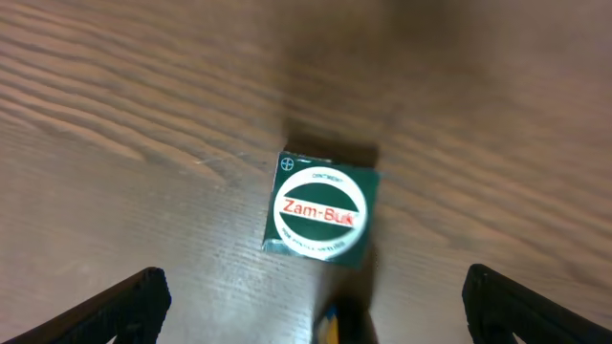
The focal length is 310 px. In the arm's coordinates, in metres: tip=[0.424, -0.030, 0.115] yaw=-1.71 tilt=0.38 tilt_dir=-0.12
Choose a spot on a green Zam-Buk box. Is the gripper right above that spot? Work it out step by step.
Green Zam-Buk box: pixel (320, 206)
Where the gripper would land: (308, 217)
Offset right in the picture ≈ 0.007 m
Offset up in the picture ≈ 0.006 m
Picture right, in the arm's axes = (cos(yaw), sin(yaw)) = (cos(-1.71), sin(-1.71)) = (-0.139, -0.990)
Picture up, in the arm's axes = (-sin(yaw), cos(yaw)) = (0.990, -0.139)
Move = offset right × picture right + offset up × picture up = 0.007 × (-0.139, -0.990) + 0.006 × (0.990, -0.139) = (0.005, -0.008) m
New position = tip + move = (0.424, -0.030) + (0.005, -0.008) = (0.429, -0.038) m
Length of the move = √(0.005² + (-0.008)²) = 0.009 m
Lined up (within 0.02 m)? 0.009 < 0.02, so yes
